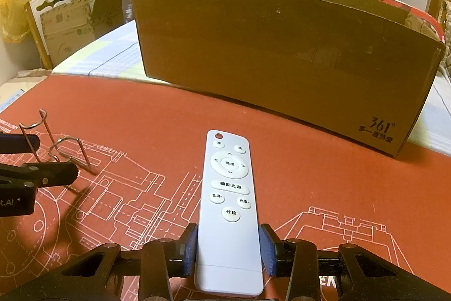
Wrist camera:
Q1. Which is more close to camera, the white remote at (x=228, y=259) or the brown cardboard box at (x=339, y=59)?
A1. The white remote.

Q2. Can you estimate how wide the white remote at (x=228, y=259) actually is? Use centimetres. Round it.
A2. Approx. 3 cm.

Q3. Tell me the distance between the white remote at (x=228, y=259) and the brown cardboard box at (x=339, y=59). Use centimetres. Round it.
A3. Approx. 18 cm.

